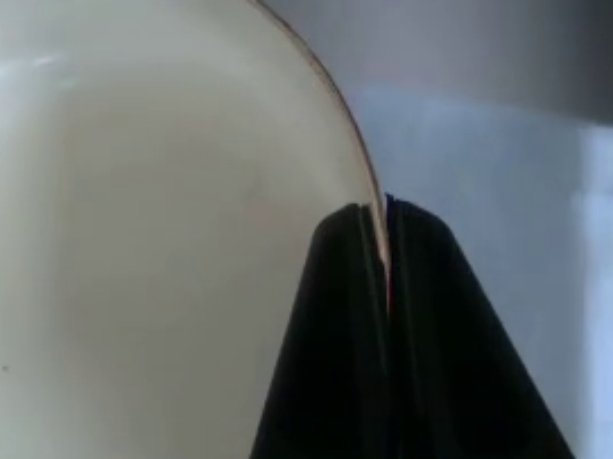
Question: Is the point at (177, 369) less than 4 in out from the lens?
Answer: No

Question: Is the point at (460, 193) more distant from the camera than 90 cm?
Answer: No

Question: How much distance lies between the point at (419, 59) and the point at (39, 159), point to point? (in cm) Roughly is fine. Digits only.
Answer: 50

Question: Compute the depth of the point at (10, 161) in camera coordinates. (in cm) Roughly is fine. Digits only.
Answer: 19

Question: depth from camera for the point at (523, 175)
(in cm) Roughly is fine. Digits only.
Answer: 70

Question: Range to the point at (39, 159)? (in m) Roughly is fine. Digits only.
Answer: 0.19

